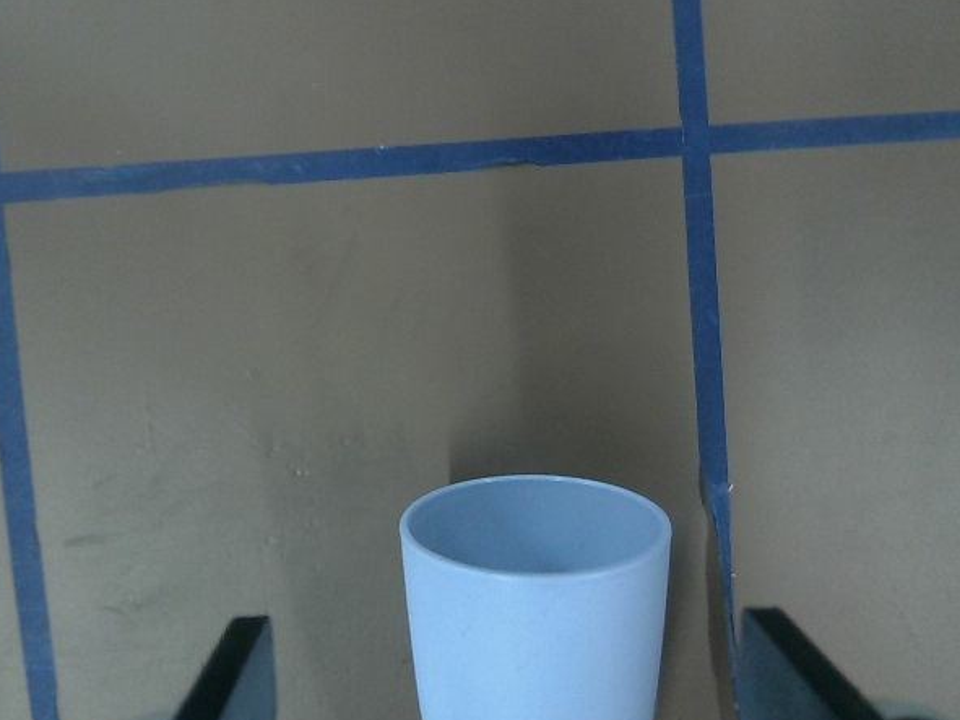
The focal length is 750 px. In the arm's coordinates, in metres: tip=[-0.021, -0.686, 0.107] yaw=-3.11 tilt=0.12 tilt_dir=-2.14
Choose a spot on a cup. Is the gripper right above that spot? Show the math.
Cup: at (501, 537)
Spot straight below the gripper: (485, 586)
Gap right in the picture ≈ 0.012 m
Gap up in the picture ≈ -0.004 m
Picture right, in the arm's axes = (cos(yaw), sin(yaw)) = (cos(-3.11), sin(-3.11)) = (-1.000, -0.032)
Picture up, in the arm's axes = (-sin(yaw), cos(yaw)) = (0.032, -1.000)
Move = gap right * picture right + gap up * picture up = 0.012 * (-1.000, -0.032) + (-0.004) * (0.032, -1.000) = (-0.012, 0.004) m
Target = tip + move = (-0.021, -0.686) + (-0.012, 0.004) = (-0.033, -0.682) m
Distance to move = sqrt((-0.012)^2 + 0.004^2) = 0.013 m
Lined up (within 0.02 m)? 0.013 < 0.02, so yes
